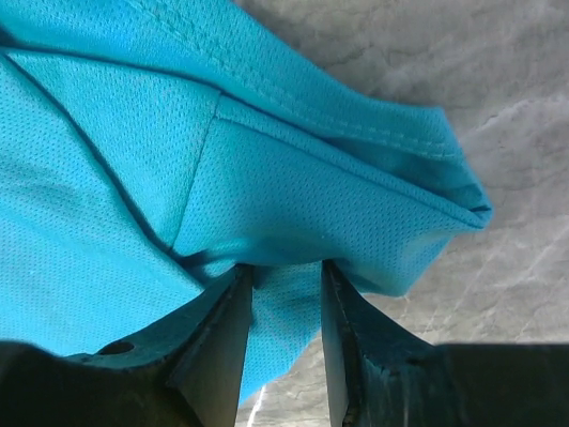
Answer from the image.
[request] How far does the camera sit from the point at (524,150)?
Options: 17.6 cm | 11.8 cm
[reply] 11.8 cm
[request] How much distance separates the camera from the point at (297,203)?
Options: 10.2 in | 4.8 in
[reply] 4.8 in
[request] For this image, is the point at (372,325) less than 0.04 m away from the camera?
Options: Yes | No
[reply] No
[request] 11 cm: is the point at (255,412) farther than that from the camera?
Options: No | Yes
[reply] Yes
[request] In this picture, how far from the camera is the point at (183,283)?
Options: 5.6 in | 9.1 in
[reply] 5.6 in
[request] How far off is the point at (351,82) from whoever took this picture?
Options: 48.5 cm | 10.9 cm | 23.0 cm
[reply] 10.9 cm
